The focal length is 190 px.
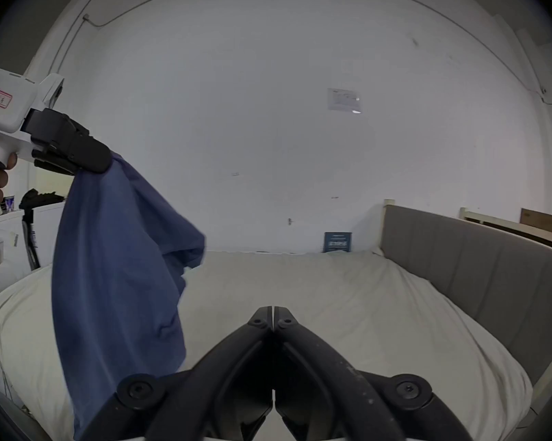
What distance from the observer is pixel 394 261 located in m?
0.868

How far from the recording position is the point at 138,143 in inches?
43.11

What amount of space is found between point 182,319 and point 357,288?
0.608 meters

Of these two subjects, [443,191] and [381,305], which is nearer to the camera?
[381,305]

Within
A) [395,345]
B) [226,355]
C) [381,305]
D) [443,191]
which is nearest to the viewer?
[226,355]

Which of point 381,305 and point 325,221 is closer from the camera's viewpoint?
point 381,305

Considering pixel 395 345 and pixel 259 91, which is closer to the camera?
pixel 395 345

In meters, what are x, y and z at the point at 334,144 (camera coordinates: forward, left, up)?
(1.086, -0.351, 0.461)

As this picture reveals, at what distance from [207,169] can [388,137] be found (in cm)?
118.0

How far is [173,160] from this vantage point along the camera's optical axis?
1110 mm

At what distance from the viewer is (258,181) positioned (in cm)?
113.1

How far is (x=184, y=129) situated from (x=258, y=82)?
557 mm

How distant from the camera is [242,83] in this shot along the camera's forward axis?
3.366 ft

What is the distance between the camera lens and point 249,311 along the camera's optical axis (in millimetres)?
548

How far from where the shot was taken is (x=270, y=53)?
985 millimetres

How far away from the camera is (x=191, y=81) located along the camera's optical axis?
3.343 feet

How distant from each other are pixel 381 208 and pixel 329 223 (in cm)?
36.5

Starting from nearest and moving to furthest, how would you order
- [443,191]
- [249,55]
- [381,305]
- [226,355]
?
[226,355] → [381,305] → [249,55] → [443,191]

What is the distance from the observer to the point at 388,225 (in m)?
0.992

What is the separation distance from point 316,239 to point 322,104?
0.852 metres

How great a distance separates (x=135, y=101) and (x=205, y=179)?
3.042ft

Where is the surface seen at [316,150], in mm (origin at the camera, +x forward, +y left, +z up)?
(1097, -242, 418)

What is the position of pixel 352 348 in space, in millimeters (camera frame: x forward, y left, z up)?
(384, -188, -312)
